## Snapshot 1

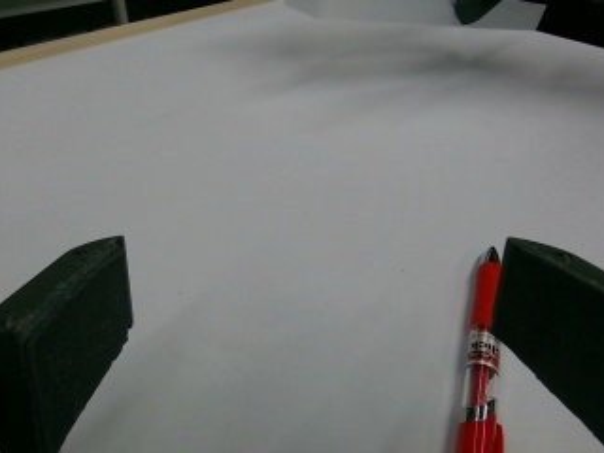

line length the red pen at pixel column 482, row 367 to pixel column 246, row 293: 9.9 centimetres
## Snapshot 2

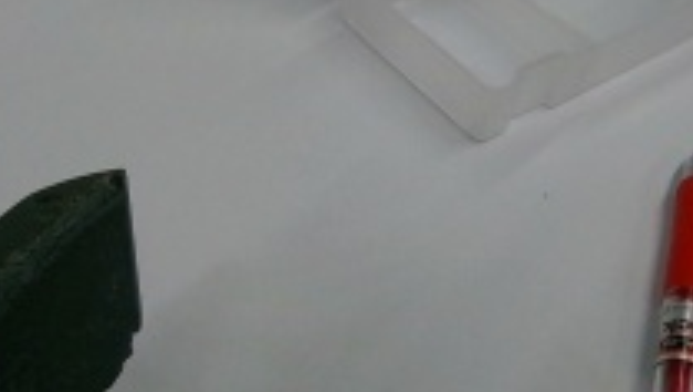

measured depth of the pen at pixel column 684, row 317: 15.6 centimetres
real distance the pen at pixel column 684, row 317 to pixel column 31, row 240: 13.6 centimetres
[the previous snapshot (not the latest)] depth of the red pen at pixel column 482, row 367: 15.8 centimetres
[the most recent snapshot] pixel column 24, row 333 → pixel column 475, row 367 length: 11.0 centimetres
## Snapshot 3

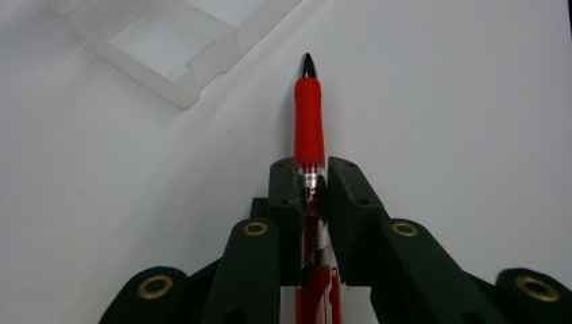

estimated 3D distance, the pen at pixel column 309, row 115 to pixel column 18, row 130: 14.3 centimetres
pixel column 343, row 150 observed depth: 13.8 centimetres
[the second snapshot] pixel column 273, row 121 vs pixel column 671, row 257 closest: pixel column 671, row 257
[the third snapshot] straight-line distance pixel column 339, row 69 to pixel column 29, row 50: 17.2 centimetres
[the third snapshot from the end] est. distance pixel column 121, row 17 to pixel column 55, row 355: 174.1 centimetres
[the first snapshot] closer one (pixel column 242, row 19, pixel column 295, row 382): pixel column 295, row 382
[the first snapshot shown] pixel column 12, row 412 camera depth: 5.7 centimetres
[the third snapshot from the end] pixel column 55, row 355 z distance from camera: 6.1 centimetres
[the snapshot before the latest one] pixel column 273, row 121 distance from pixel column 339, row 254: 5.0 centimetres
